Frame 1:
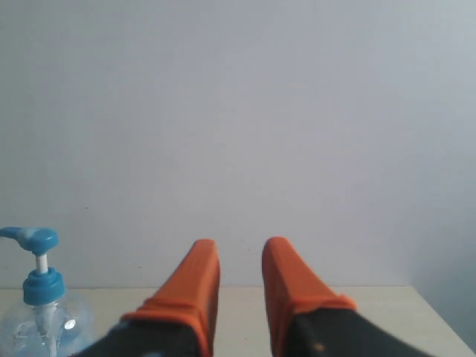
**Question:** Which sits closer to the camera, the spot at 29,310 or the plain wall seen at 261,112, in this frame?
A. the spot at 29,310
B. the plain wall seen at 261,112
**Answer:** A

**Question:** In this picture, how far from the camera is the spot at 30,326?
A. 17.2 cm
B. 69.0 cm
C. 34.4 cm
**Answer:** C

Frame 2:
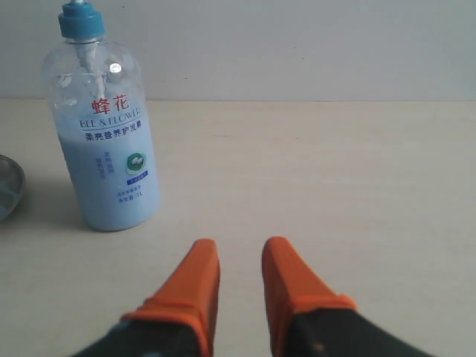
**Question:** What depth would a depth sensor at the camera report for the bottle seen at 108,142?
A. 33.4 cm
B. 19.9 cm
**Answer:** A

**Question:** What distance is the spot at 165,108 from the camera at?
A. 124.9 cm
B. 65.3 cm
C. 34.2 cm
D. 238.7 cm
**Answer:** B

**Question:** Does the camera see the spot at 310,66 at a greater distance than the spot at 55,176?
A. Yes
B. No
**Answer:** A

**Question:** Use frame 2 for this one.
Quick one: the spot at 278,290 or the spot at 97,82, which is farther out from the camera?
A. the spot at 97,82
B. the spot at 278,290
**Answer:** A

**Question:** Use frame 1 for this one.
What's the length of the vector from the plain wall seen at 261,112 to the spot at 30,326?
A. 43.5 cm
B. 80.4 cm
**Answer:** A

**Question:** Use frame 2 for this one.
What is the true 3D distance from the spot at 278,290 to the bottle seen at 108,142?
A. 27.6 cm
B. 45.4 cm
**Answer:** A

